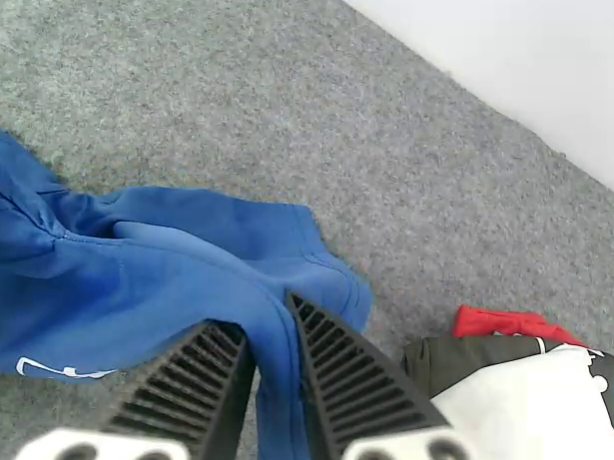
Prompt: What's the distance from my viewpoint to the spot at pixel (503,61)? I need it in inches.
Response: About 17.4 inches from the camera.

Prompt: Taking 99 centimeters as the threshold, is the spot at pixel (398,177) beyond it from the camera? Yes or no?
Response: No.

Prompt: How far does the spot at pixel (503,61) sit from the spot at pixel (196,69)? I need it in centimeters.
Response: That's roughly 29.5 centimeters.

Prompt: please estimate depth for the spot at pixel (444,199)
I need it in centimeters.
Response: 42.4 centimeters.

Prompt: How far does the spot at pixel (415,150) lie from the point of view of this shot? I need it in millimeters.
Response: The camera is 433 millimeters from the spot at pixel (415,150).

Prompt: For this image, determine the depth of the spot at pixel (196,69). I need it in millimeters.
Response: Roughly 399 millimeters from the viewpoint.

